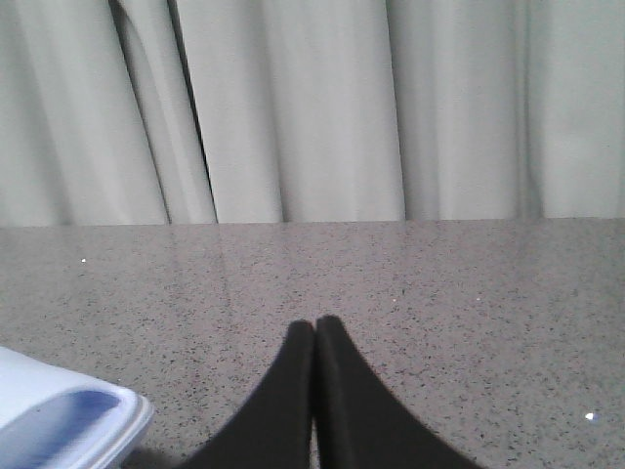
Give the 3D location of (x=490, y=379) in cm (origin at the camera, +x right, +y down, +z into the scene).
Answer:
(12.0, 10.7, 33.2)

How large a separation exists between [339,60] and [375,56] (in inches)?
1.73

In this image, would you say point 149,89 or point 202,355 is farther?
point 149,89

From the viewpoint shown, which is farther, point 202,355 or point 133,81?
point 133,81

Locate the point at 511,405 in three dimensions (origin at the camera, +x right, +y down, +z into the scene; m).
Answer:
(0.124, 0.116, 0.307)

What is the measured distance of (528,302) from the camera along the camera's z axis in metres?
0.417

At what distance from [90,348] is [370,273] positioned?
0.271m

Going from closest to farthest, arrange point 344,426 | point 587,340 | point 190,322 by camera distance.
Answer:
point 344,426 → point 587,340 → point 190,322

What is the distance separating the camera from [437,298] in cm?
43.8

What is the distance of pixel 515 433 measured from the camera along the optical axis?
0.287 m

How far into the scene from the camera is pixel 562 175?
1.878ft

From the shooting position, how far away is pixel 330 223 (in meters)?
0.649

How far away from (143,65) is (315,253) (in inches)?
13.77

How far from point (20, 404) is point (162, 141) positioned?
504 millimetres

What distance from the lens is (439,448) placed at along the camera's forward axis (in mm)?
64

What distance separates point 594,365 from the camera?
13.17 inches

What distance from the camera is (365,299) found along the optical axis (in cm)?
44.8

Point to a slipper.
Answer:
[59,420]
